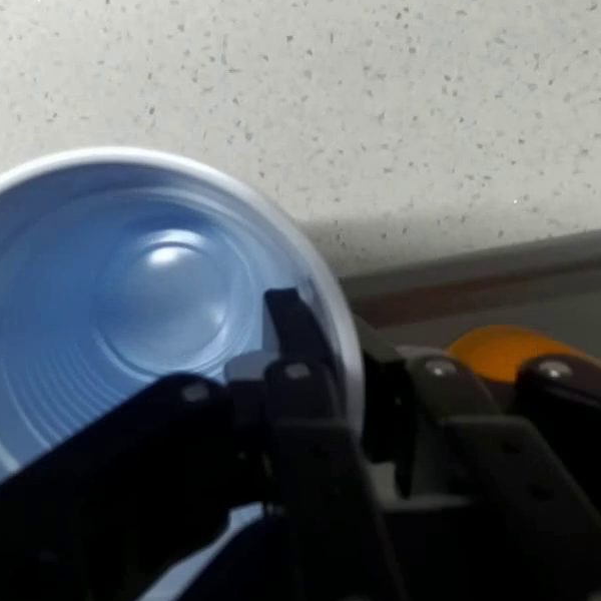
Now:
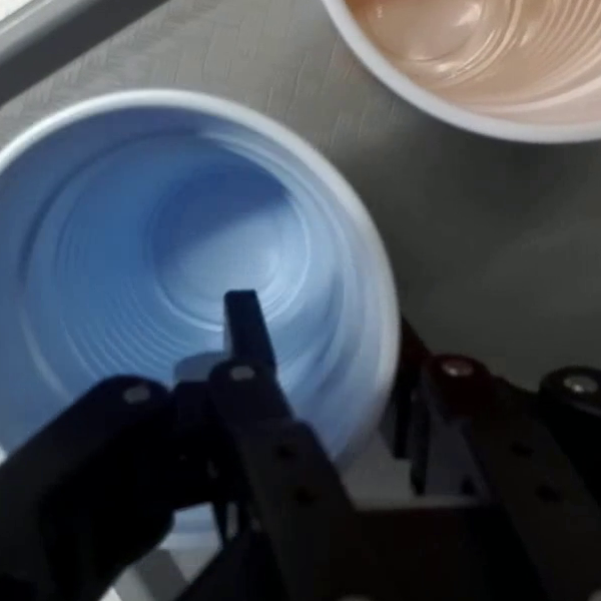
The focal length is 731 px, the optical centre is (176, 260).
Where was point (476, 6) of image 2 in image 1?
hidden
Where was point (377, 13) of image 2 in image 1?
hidden
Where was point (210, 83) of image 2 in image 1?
hidden
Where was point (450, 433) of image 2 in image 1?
on the gripper
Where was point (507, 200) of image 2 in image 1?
hidden
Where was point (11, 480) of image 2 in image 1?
on the gripper
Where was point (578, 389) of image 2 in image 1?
on the gripper
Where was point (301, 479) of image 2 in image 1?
on the gripper
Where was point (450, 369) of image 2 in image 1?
on the gripper
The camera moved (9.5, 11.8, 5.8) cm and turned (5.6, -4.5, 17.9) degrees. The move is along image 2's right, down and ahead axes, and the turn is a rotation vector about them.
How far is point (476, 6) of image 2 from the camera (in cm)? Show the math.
Same point in image 1: hidden, so can't triangulate
Estimated depth ≈ 23.7 cm
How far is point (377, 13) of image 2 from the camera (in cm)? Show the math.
Same point in image 1: hidden, so can't triangulate
Estimated depth ≈ 24.1 cm
